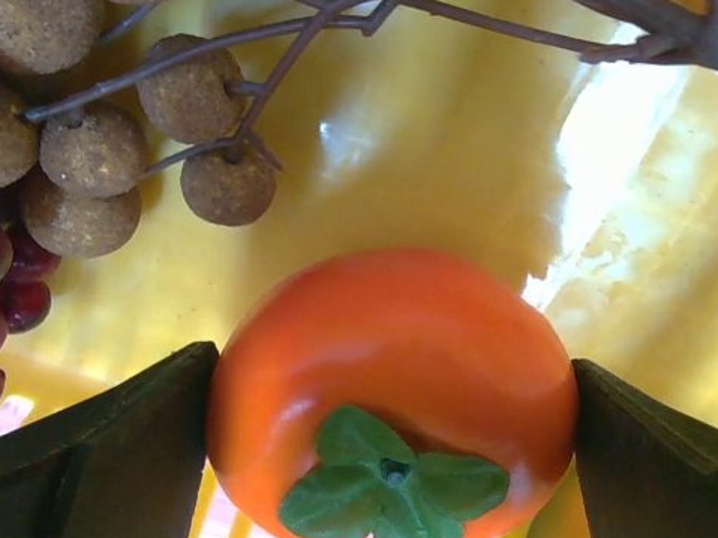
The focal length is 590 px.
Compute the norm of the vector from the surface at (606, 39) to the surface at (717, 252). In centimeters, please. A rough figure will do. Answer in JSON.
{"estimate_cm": 7}
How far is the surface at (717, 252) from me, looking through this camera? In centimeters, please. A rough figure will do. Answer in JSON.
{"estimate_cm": 15}
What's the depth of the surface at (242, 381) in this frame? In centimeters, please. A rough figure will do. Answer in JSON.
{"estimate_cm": 12}
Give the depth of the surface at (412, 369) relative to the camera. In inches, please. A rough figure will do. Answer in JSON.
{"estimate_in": 4}
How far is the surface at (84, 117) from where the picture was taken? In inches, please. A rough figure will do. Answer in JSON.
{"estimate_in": 5}
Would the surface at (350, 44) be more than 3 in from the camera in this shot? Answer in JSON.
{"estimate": true}
